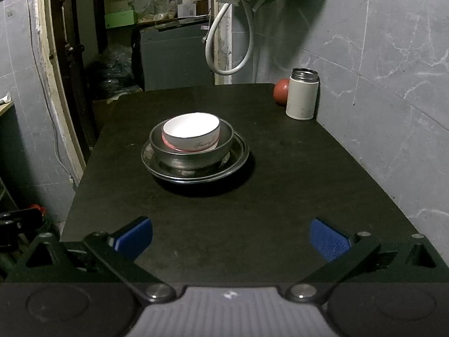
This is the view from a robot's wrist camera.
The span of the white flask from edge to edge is 0.065 metres.
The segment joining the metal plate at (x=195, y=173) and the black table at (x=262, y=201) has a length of 0.099 metres.
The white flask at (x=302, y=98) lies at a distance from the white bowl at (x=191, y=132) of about 0.287 metres.
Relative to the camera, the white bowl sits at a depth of 0.342 metres.
